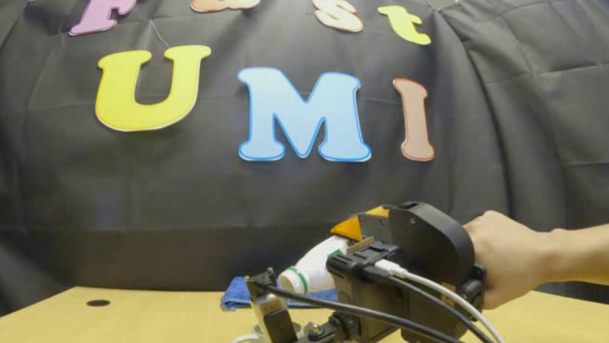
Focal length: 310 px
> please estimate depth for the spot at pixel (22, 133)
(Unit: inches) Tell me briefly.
From the lens, the spot at pixel (22, 133) is about 23.7 inches away.
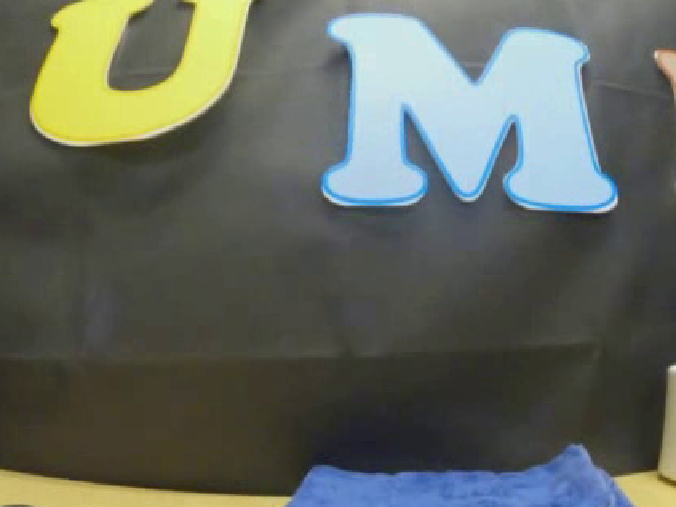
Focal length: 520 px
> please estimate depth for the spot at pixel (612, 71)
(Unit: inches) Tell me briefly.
From the lens, the spot at pixel (612, 71) is about 25.7 inches away.
